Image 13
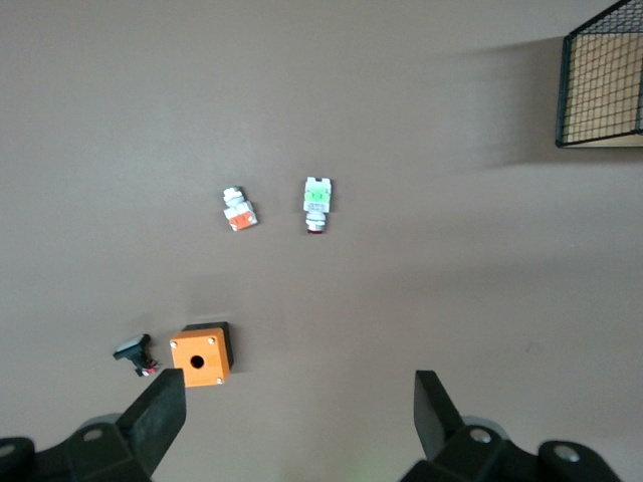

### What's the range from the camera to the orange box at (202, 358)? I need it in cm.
59.0

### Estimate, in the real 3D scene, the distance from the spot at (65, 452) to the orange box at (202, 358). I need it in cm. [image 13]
51.8

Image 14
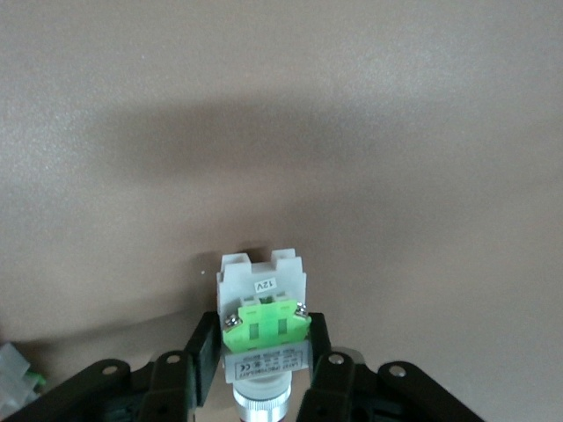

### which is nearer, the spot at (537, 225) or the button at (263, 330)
button at (263, 330)

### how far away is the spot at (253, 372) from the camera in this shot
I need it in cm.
14.2

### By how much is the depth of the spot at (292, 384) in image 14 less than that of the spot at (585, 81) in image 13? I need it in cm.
34.9

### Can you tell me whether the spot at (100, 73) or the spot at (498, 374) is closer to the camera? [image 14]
spot at (100, 73)

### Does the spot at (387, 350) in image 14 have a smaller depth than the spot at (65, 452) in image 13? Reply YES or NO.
NO

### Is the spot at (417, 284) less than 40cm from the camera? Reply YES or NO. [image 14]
YES

